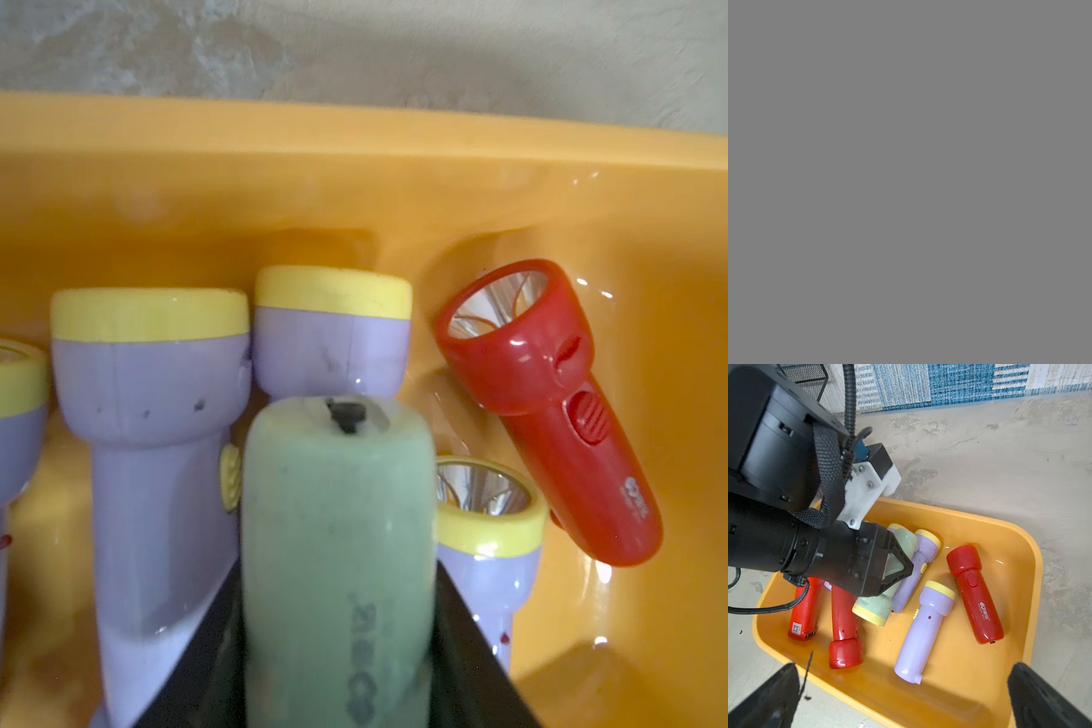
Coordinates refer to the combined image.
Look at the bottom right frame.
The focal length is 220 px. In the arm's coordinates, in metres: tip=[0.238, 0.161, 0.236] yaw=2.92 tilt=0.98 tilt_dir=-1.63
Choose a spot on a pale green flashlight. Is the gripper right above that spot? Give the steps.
Pale green flashlight: pixel (884, 605)
Spot straight below the gripper: (946, 680)
Gap right in the picture: about -0.068 m
Gap up in the picture: about 0.081 m
Picture right, in the arm's axes = (cos(yaw), sin(yaw)) = (cos(2.92), sin(2.92)) = (-0.976, 0.220)
Picture up, in the arm's axes = (-sin(yaw), cos(yaw)) = (-0.220, -0.976)
Move = gap right * picture right + gap up * picture up = -0.068 * (-0.976, 0.220) + 0.081 * (-0.220, -0.976) = (0.049, -0.094) m
Goal = tip + move = (0.238, 0.161) + (0.049, -0.094) = (0.287, 0.067) m
Length of the move = sqrt(0.049^2 + (-0.094)^2) = 0.106 m
Lined up (within 0.02 m)? 0.106 >= 0.02, so no
